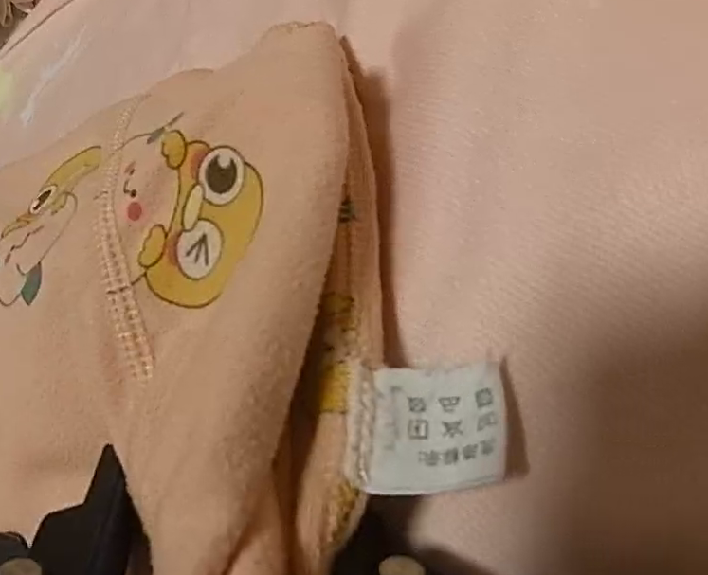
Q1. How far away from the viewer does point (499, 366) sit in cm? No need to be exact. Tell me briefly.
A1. Depth: 9 centimeters.

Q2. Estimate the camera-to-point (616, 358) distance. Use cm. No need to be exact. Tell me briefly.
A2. Estimated at 8 centimeters.

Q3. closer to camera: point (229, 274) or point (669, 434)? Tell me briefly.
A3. Looks like point (669, 434).

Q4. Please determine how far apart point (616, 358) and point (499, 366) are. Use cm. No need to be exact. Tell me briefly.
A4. That's roughly 2 centimeters.

